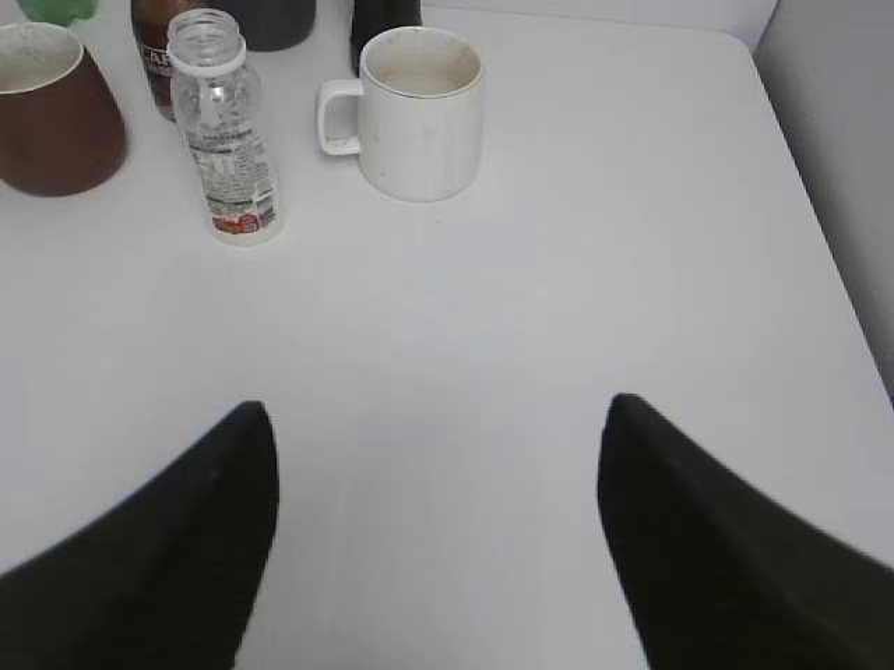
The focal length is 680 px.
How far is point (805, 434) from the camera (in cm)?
39.1
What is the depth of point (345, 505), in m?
0.348
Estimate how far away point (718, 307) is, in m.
0.442
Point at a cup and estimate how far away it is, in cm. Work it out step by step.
Location: (63, 138)
Opposite edges: (63, 28), (63, 194)
Size in pixels = 194 − 28 = 166 px
Actual size ≈ 10.6 cm
Depth = focal length × actual size / size in pixels = 680 × 10.6 / 166 = 43.4 cm
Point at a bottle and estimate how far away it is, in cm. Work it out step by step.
Location: (215, 87)
Opposite edges: (182, 133), (260, 121)
Size in pixels = √((260 − 182)² + (133 − 121)²) = 79 px
Actual size ≈ 4.2 cm
Depth = focal length × actual size / size in pixels = 680 × 4.2 / 79 = 36.2 cm
